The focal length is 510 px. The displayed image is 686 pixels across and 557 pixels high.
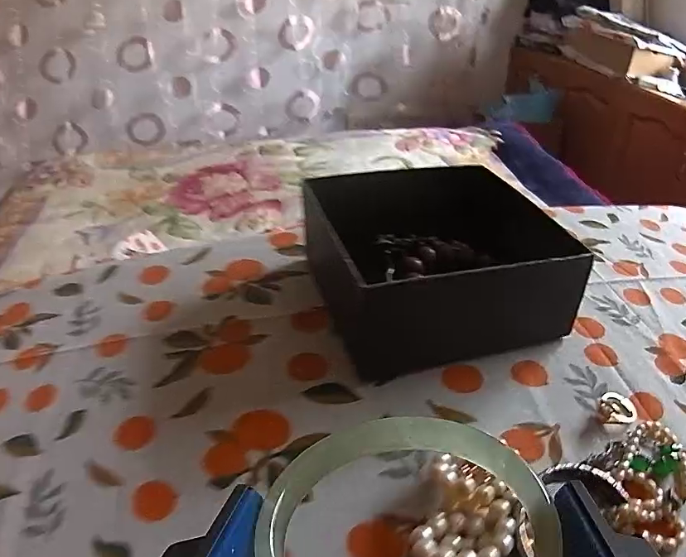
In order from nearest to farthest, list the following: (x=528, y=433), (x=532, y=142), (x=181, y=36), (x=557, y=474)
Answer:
(x=557, y=474), (x=528, y=433), (x=532, y=142), (x=181, y=36)

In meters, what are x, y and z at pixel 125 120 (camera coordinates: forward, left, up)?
(1.892, 0.895, 0.669)

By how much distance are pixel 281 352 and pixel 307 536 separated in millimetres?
107

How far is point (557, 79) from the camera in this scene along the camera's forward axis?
1.84m

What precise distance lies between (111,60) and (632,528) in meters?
2.13

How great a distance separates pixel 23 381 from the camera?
0.25 m

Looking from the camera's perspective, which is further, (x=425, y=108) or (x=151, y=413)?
(x=425, y=108)

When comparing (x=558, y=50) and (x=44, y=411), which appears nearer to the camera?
(x=44, y=411)

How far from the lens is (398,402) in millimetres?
233

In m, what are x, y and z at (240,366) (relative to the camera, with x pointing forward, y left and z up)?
(0.256, 0.053, -0.044)

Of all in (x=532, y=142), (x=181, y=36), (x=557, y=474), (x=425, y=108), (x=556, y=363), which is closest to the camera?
(x=557, y=474)

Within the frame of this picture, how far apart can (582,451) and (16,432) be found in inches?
11.13

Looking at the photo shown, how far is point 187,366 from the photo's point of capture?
0.844ft

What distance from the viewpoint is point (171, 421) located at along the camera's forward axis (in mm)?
225

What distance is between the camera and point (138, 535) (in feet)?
0.57

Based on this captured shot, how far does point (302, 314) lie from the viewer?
291 millimetres

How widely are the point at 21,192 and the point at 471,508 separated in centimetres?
133.6

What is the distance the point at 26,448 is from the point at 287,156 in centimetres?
113.7

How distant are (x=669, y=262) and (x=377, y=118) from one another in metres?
1.94

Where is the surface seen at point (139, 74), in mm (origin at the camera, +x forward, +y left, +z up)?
(1812, 820, 831)

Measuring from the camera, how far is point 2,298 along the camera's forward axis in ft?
1.05

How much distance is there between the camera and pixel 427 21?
1.95 meters

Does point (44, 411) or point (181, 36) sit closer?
point (44, 411)
